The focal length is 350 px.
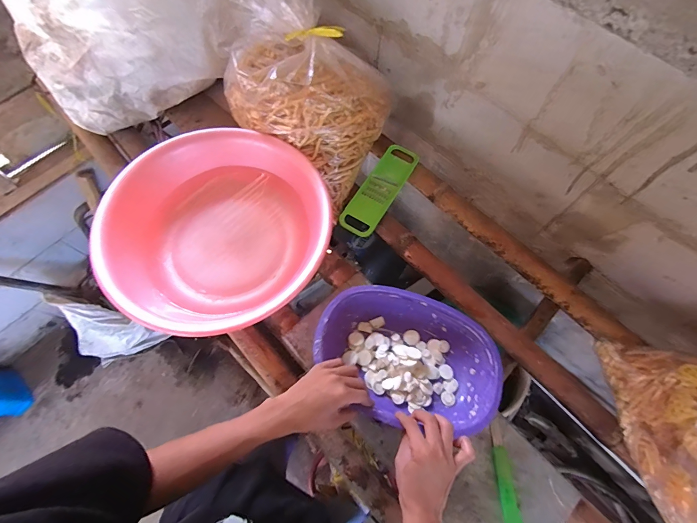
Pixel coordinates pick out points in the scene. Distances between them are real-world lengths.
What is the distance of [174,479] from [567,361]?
45.22 inches

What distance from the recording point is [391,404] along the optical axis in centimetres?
58.3

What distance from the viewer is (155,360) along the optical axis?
148.0cm

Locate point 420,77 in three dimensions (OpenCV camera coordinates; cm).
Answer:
(16.6, -42.2, 79.5)

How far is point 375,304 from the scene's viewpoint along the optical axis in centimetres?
63.2

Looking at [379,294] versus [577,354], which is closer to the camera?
[379,294]

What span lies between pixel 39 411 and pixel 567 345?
78.16 inches

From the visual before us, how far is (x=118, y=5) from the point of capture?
671 mm

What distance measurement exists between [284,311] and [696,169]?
2.282 ft

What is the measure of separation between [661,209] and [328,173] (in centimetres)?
59.6

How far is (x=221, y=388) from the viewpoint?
1.45 metres

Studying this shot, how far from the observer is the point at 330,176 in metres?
0.73

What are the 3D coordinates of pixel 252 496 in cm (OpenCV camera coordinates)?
(-14.9, 36.5, 53.7)

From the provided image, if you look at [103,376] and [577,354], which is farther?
[103,376]

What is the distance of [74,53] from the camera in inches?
27.52

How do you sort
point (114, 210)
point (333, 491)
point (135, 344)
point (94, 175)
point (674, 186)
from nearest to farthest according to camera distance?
point (674, 186), point (114, 210), point (333, 491), point (94, 175), point (135, 344)

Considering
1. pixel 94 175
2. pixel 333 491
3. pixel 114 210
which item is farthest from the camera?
pixel 94 175

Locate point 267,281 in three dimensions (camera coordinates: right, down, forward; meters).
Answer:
(-0.157, 0.040, 0.669)

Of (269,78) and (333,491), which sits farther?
(333,491)

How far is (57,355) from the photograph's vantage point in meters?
1.47

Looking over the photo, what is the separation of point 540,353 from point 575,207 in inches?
11.99

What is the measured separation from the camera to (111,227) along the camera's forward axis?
24.69 inches

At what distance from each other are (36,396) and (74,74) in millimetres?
1359
